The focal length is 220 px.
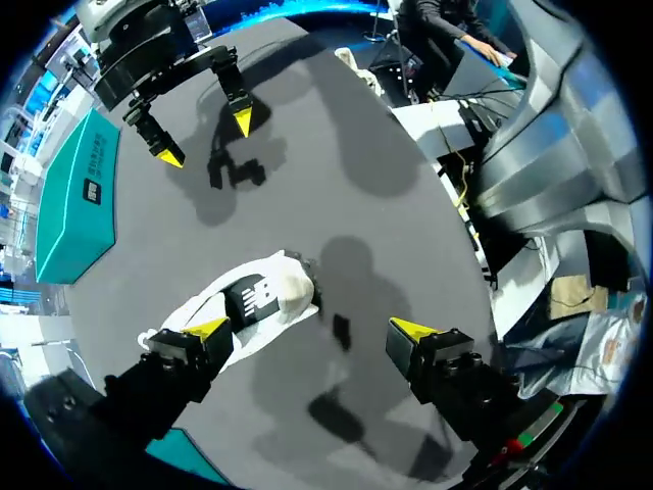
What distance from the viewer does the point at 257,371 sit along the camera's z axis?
0.27 metres

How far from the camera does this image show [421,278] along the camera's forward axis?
0.934 feet

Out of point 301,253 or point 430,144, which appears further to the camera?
point 430,144

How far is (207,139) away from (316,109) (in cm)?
20.8

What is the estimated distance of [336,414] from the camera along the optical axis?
25.2 centimetres

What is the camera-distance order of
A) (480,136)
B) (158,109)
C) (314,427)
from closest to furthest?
(314,427) < (158,109) < (480,136)

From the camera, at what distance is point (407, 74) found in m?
1.06

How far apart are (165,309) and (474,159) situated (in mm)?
937

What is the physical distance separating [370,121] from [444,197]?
7.10 inches

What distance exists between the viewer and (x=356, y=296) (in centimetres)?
28.3

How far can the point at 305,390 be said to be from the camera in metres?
0.26

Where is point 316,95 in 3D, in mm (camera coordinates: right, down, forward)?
(-4, -283, 341)

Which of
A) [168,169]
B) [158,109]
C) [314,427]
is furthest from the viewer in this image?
[158,109]

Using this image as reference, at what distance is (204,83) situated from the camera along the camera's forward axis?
1.185ft

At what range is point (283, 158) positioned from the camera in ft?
1.04

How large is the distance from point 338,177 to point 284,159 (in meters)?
0.09

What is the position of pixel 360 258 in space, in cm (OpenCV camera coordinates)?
(5.7, 2.0, 29.1)

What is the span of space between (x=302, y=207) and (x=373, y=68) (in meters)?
1.75

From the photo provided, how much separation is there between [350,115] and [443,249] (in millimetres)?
273

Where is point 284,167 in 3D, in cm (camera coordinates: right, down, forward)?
(-5.4, -11.7, 31.6)

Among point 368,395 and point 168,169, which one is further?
point 168,169

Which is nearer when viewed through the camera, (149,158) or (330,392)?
(330,392)

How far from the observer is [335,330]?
0.28 metres
